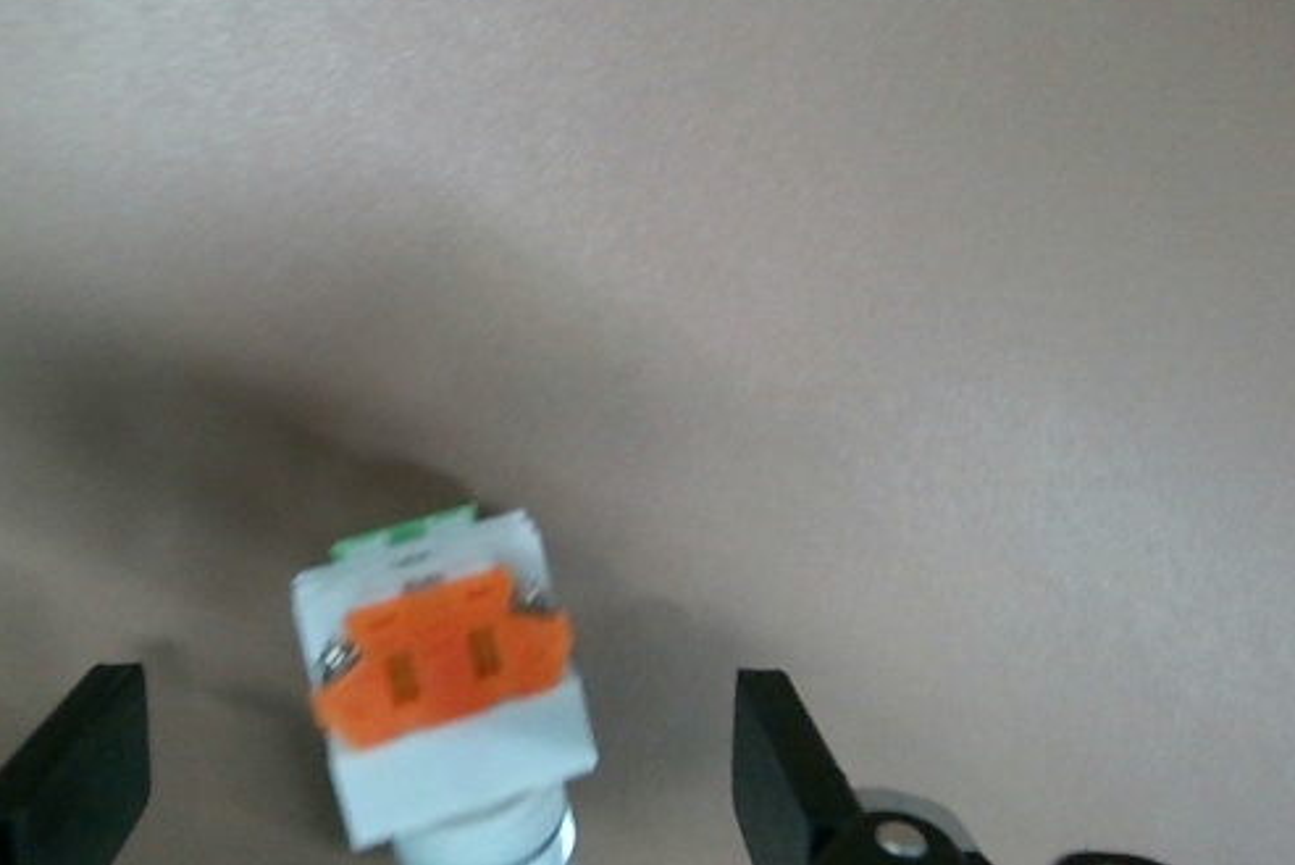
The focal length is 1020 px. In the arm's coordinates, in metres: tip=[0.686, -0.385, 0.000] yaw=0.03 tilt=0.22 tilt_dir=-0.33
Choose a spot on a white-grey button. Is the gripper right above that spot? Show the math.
White-grey button: at (447, 708)
Going straight down, the gripper lands at: (443, 693)
Gap right in the image ~ -0.002 m
Gap up in the image ~ 0.008 m
Image right, in the arm's axes = (cos(yaw), sin(yaw)) = (cos(0.03), sin(0.03)) = (1.000, 0.030)
Image up, in the arm's axes = (-sin(yaw), cos(yaw)) = (-0.030, 1.000)
Move = gap right * image right + gap up * image up = -0.002 * (1.000, 0.030) + 0.008 * (-0.030, 1.000) = (-0.002, 0.008) m
Target = tip + move = (0.686, -0.385) + (-0.002, 0.008) = (0.684, -0.377) m
Length of the move = sqrt((-0.002)**2 + 0.008**2) = 0.008 m
Lined up (within 0.02 m)? 0.008 < 0.02, so yes
